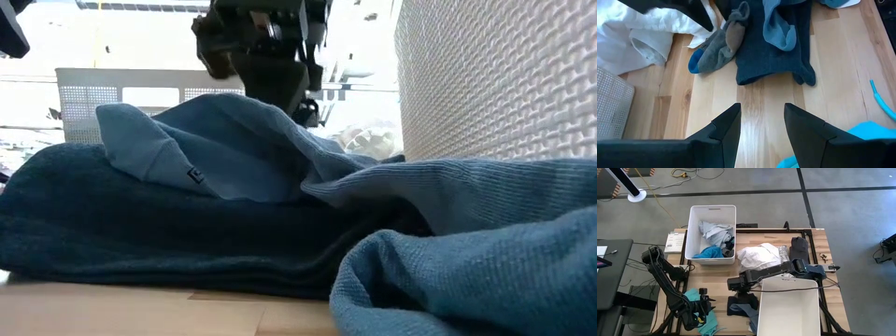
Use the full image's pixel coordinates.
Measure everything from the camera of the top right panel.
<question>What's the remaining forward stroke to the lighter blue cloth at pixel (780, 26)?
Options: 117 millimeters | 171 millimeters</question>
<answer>117 millimeters</answer>
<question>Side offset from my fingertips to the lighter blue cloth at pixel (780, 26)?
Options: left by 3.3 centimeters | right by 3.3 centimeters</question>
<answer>right by 3.3 centimeters</answer>
